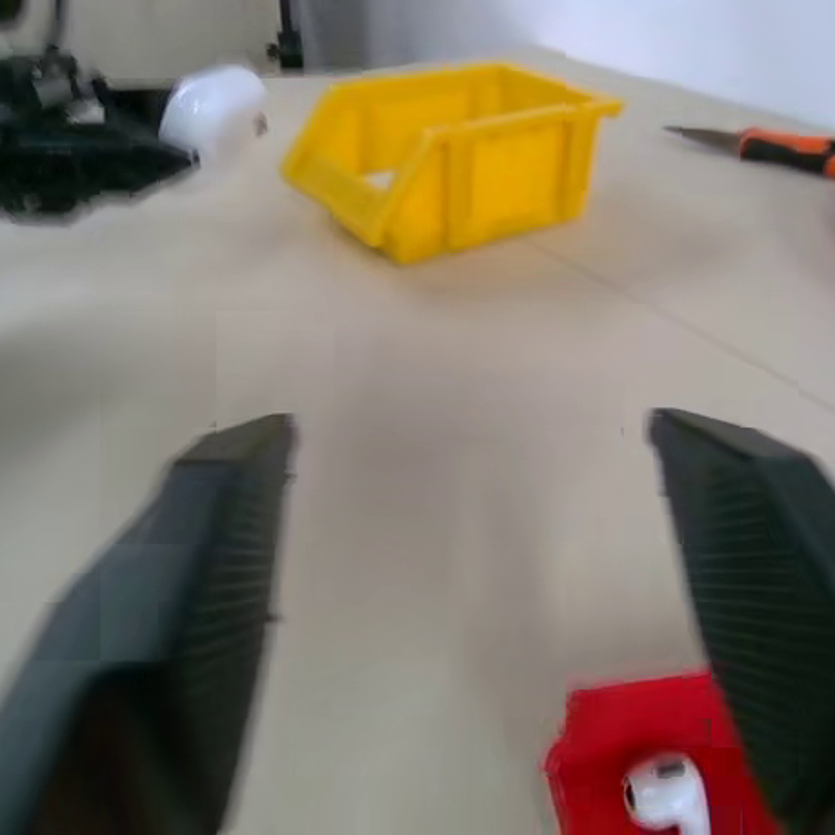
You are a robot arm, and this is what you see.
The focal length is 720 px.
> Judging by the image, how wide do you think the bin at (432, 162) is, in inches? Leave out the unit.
7.8
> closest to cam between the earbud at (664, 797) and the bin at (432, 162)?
earbud
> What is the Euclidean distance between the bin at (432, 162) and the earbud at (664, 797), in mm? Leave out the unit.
324
